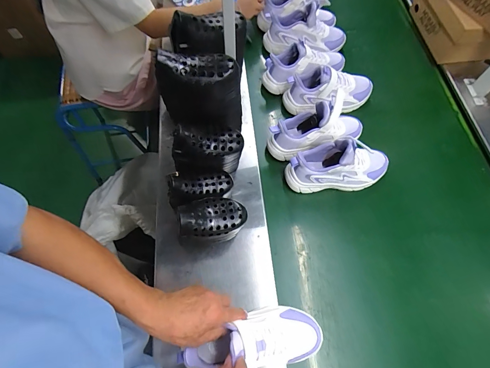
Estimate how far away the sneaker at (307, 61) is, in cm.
77.5
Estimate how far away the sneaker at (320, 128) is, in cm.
66.5
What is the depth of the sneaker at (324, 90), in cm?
73.3
